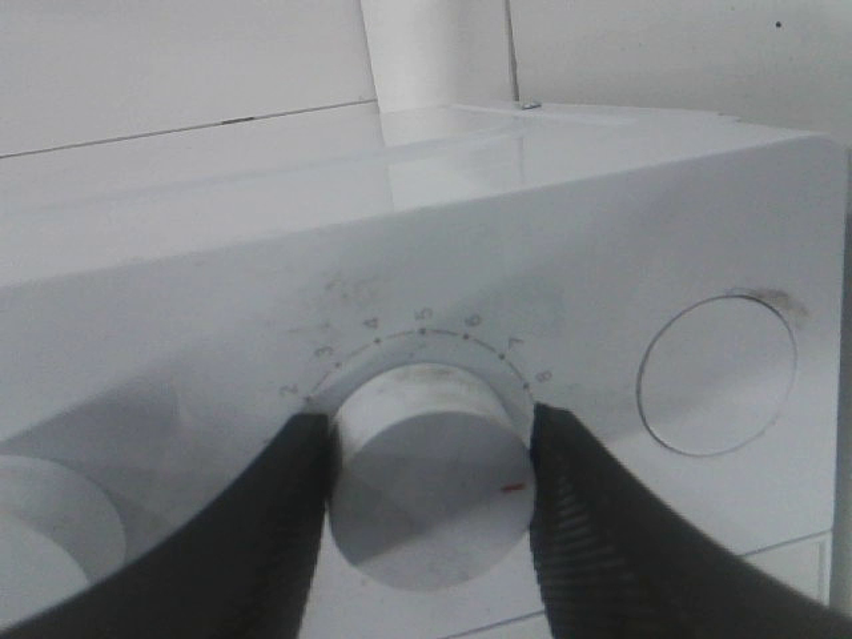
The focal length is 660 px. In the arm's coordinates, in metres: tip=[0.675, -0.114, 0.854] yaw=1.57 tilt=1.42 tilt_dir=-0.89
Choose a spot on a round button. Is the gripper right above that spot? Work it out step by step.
Round button: at (718, 377)
Spot straight below the gripper: (427, 466)
Gap right in the picture ~ -0.008 m (measured in the arm's xy plane; from this camera angle, the point appears right of the landing spot)
Gap up in the picture ~ -0.006 m (measured in the arm's xy plane; from this camera angle, the point appears above the landing spot)
Picture right, in the arm's axes = (cos(yaw), sin(yaw)) = (cos(1.57), sin(1.57)) = (0.001, 1.000)
Picture up, in the arm's axes = (-sin(yaw), cos(yaw)) = (-1.000, 0.001)
Move = gap right * picture right + gap up * picture up = -0.008 * (0.001, 1.000) + (-0.006) * (-1.000, 0.001) = (0.006, -0.008) m
Target = tip + move = (0.675, -0.114) + (0.006, -0.008) = (0.681, -0.122) m
Distance to move = sqrt(0.006**2 + (-0.008)**2) = 0.010 m
Lined up (within 0.02 m)? 0.010 < 0.02, so yes
